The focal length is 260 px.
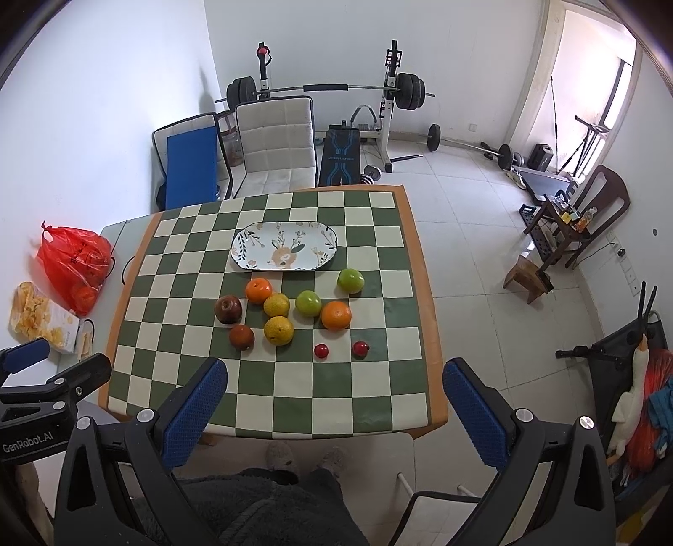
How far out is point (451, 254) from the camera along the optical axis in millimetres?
1559

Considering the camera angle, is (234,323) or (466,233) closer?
(234,323)

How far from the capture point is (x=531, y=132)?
6.183 ft

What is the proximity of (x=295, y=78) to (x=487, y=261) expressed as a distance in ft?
6.95

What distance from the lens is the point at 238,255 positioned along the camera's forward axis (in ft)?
2.09

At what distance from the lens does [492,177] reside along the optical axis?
6.768 feet

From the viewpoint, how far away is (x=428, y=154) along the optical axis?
7.170ft

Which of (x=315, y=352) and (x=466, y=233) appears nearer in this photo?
(x=315, y=352)

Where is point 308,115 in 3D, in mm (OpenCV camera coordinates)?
(-129, -837, 1079)

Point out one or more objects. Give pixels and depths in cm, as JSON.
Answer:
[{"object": "oval flower-patterned plate", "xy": [248, 243], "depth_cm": 66.9}]

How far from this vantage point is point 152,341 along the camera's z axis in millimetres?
533

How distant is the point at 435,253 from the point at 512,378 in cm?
91.8

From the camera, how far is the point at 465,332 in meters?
1.29

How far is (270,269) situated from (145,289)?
39.7 centimetres

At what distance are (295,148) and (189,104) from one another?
3.273ft

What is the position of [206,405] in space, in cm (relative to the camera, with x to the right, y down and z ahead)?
(-5.4, 5.2, 9.3)

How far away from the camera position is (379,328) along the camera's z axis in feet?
1.83

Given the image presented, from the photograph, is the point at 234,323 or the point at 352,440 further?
the point at 352,440
